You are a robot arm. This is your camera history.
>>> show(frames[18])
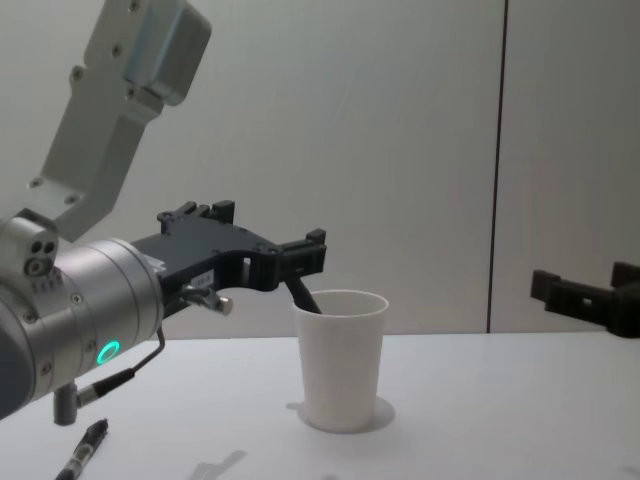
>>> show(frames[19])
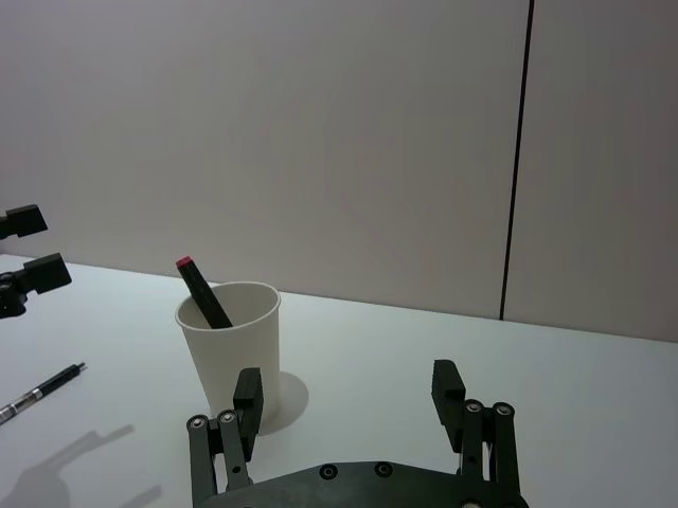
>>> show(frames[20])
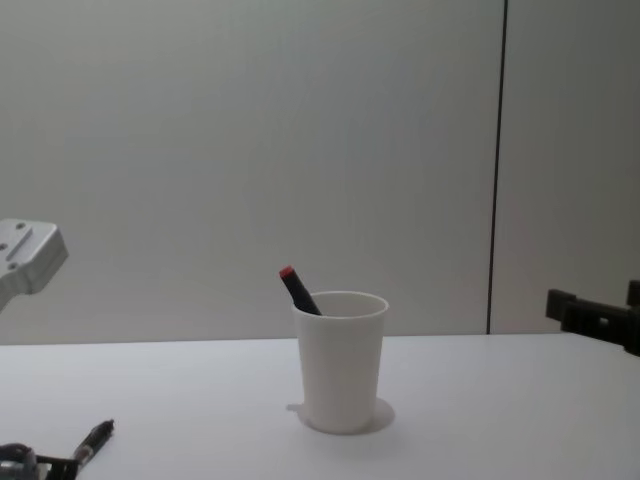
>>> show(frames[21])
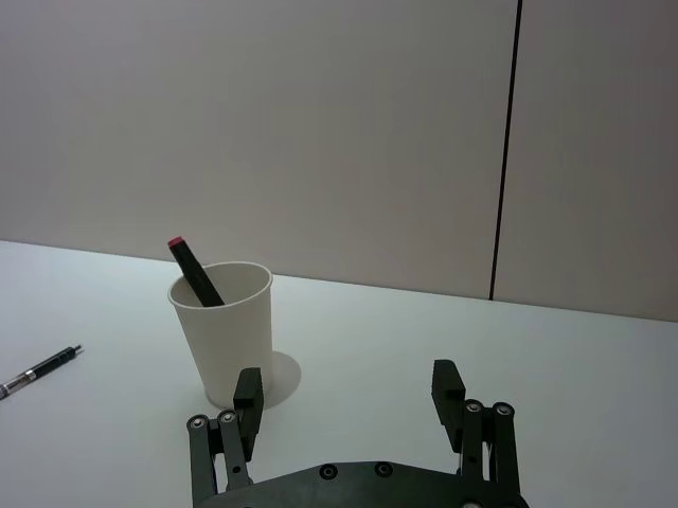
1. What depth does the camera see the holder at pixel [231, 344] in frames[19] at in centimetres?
32.4 cm
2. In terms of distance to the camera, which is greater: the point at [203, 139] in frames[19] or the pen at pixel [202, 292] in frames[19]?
the point at [203, 139] in frames[19]
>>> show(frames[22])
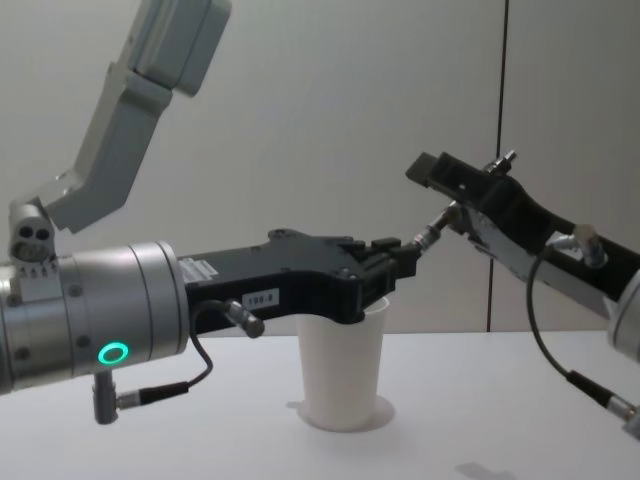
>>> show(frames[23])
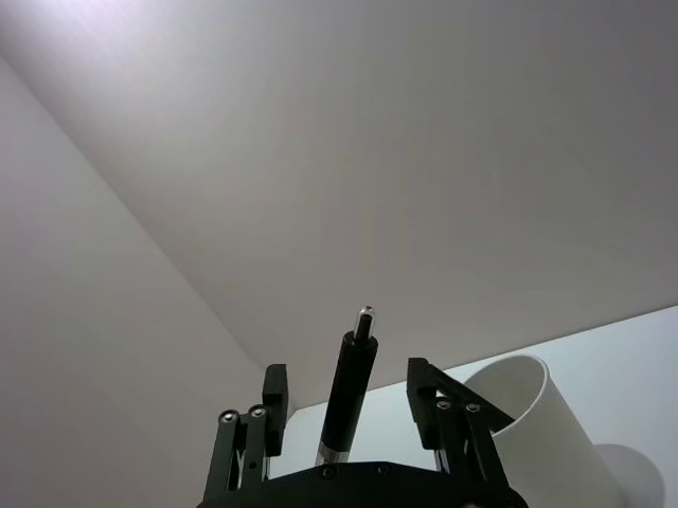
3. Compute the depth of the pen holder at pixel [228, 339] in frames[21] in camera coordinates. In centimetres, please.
33.7 cm
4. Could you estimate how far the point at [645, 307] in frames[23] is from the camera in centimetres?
44.3 cm
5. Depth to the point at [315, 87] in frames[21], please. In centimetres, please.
49.9 cm
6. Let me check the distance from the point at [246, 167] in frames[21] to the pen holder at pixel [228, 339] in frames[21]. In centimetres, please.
30.8 cm
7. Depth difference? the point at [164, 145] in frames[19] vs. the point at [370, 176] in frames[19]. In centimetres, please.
9.0 cm
